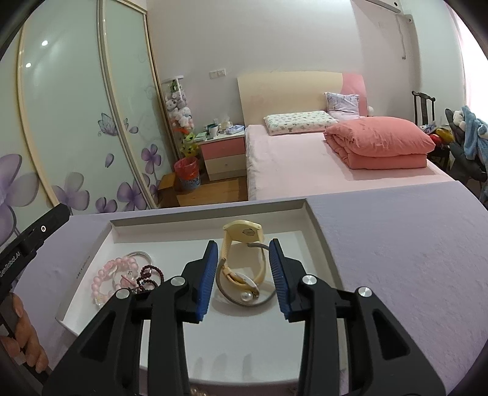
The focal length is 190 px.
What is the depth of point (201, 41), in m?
1.463
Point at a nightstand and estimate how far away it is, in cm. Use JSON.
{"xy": [224, 153], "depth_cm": 182.5}
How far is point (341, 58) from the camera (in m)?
1.477
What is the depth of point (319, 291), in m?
0.065
